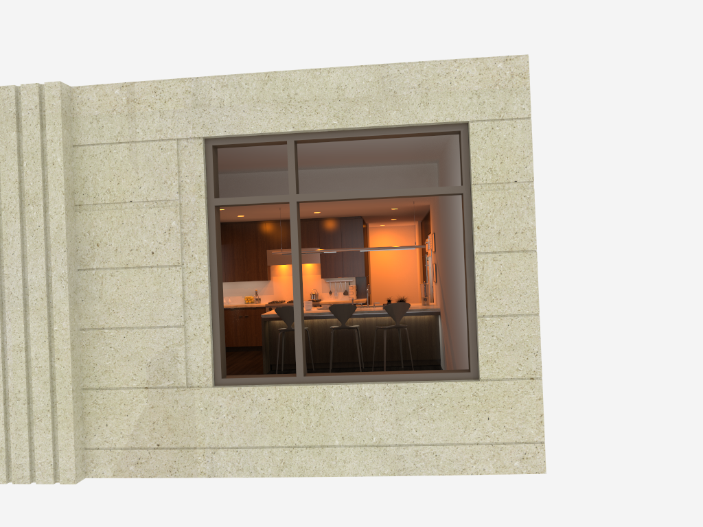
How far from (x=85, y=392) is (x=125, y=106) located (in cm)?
259

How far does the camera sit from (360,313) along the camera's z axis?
362 inches

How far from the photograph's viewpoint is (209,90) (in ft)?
17.5

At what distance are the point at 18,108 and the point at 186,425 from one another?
10.5 feet

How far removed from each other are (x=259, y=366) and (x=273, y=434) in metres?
4.92

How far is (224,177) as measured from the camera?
8772 millimetres

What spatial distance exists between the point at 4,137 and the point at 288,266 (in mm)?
7498

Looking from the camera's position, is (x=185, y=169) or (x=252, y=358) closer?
(x=185, y=169)

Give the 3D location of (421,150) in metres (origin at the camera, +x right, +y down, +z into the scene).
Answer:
(0.86, -1.40, 7.56)

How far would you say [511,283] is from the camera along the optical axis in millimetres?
5112

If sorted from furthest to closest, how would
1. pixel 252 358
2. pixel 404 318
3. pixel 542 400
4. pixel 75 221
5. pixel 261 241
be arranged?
1. pixel 261 241
2. pixel 252 358
3. pixel 404 318
4. pixel 75 221
5. pixel 542 400

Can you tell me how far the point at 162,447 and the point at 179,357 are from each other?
81cm

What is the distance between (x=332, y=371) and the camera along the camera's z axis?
9.30 m

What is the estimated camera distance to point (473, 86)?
5137 mm

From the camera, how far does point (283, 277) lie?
12.6 meters

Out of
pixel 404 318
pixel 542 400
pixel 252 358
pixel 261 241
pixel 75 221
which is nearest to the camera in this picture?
pixel 542 400

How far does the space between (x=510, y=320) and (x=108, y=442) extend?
3690 millimetres

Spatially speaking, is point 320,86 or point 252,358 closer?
point 320,86

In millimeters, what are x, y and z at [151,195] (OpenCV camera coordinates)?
(-1771, -598, 5388)

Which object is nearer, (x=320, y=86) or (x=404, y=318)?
(x=320, y=86)

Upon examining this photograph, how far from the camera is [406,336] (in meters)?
9.44

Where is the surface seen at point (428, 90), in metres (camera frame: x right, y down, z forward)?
(0.65, -1.46, 5.16)

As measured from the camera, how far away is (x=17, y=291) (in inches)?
212
